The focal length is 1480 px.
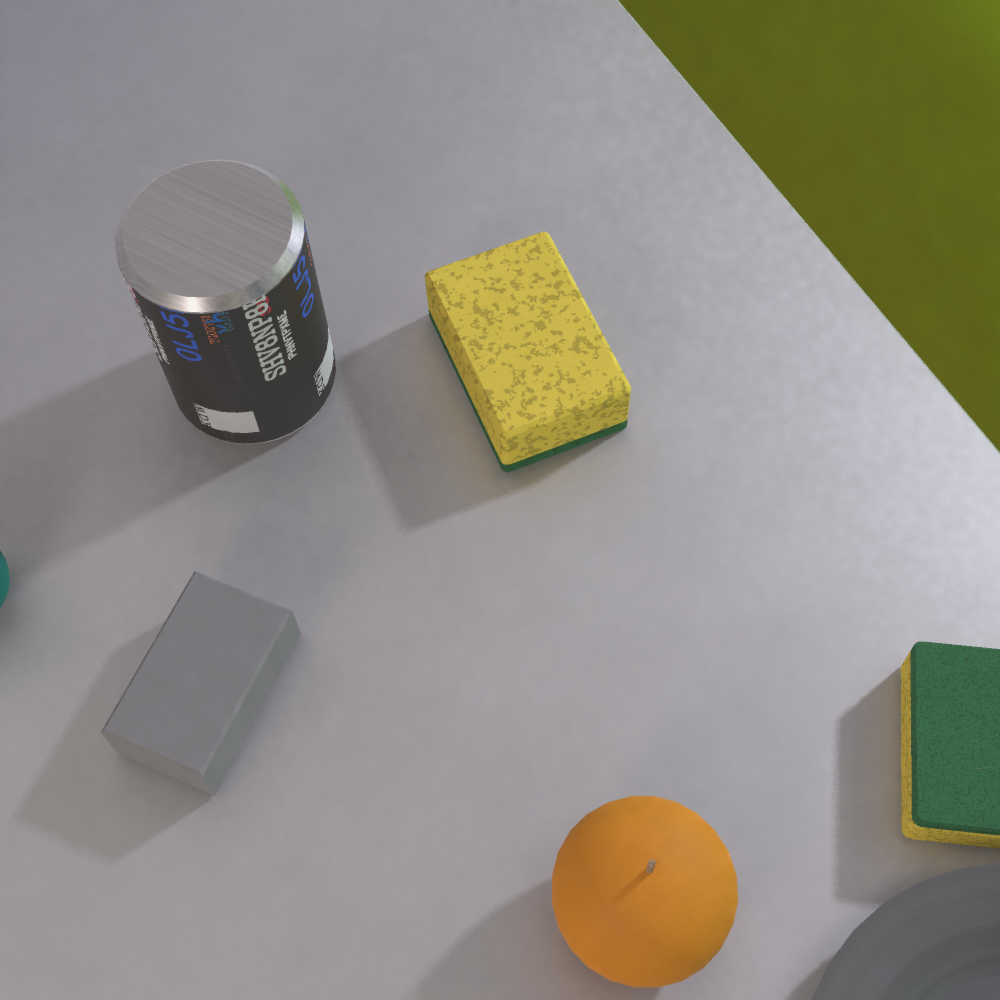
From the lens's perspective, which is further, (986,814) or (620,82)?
(620,82)

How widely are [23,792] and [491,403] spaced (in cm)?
24.5

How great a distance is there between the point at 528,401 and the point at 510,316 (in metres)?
0.044

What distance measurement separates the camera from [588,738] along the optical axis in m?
0.589

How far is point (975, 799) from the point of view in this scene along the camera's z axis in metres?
0.550

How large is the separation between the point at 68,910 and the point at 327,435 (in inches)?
8.87

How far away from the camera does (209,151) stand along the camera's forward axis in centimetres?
73.2

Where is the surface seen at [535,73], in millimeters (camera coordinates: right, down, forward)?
(18, -217, 751)

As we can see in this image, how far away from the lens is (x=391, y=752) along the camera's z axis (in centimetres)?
58.9

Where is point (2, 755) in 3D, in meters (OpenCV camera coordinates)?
(-0.199, 0.102, 0.592)

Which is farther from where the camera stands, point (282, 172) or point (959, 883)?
point (282, 172)

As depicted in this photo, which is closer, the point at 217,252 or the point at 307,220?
the point at 217,252

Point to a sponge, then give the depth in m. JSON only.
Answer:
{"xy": [527, 351], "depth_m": 0.634}

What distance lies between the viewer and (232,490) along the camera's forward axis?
2.115 ft

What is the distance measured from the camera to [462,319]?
2.108ft

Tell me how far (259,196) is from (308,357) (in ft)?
0.240

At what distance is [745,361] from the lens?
0.669 metres

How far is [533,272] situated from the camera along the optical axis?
653 mm
